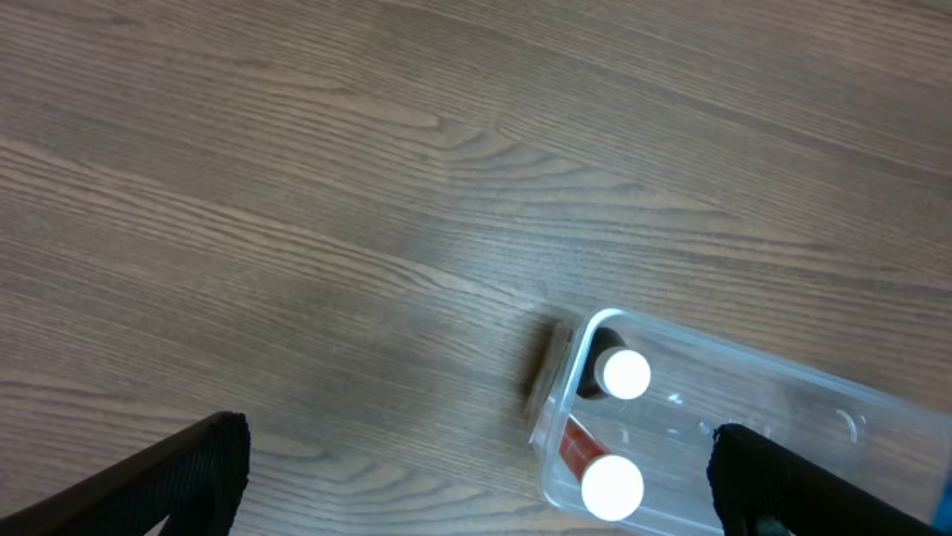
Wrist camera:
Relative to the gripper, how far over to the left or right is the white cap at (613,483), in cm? right by 7
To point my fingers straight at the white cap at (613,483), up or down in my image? down
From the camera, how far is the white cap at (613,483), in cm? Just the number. 26
